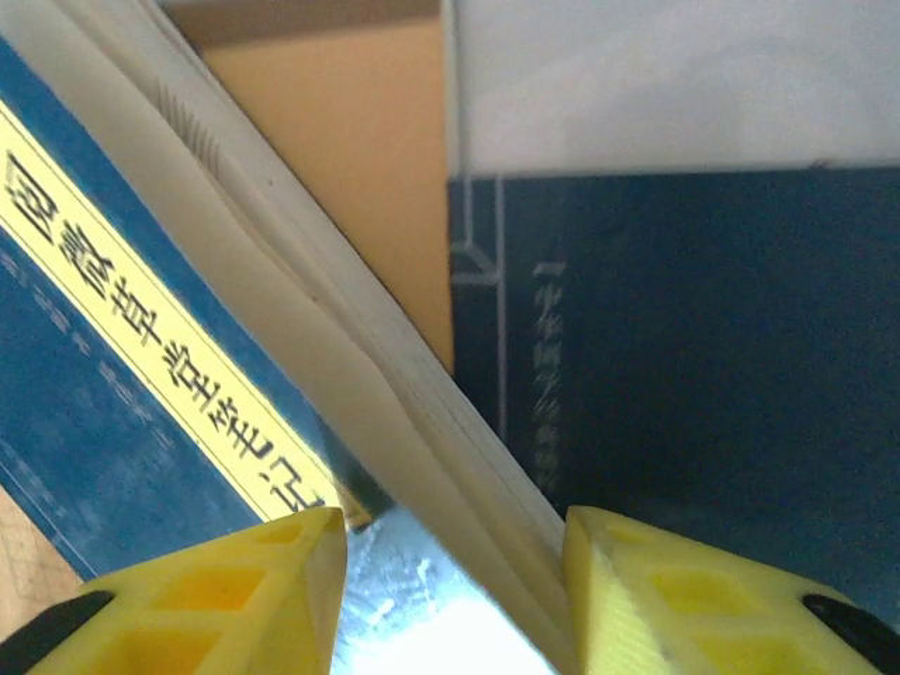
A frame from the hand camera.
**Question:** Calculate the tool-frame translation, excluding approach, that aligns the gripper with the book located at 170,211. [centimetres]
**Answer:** left 4.6 / up 5.0

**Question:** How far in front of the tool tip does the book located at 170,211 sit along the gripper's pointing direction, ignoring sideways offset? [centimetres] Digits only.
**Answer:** 1.9

